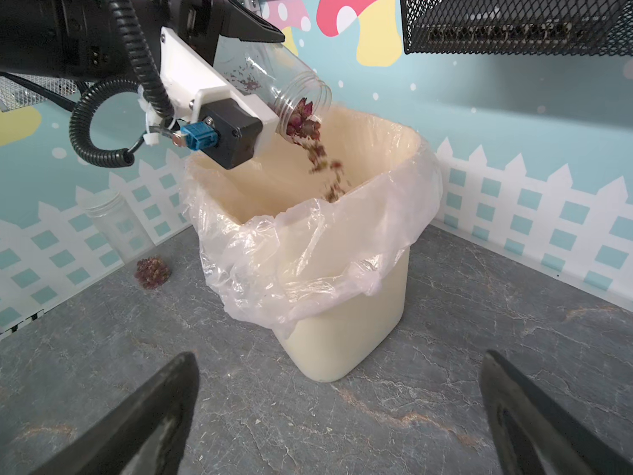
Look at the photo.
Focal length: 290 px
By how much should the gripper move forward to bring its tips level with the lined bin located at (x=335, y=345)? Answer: 160mm.
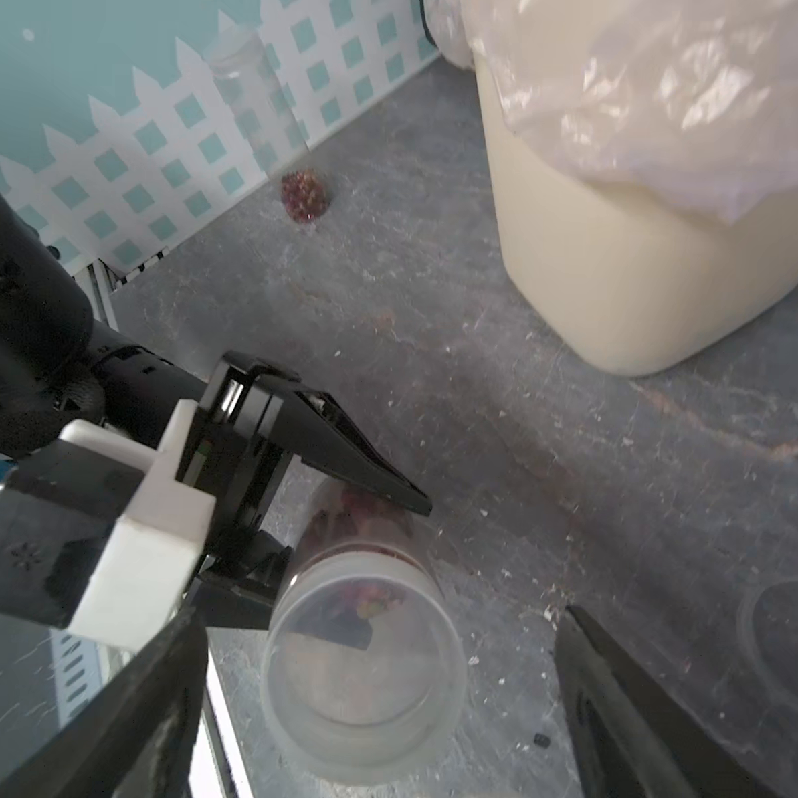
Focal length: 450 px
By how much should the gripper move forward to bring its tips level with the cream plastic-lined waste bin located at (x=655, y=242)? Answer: 169mm.
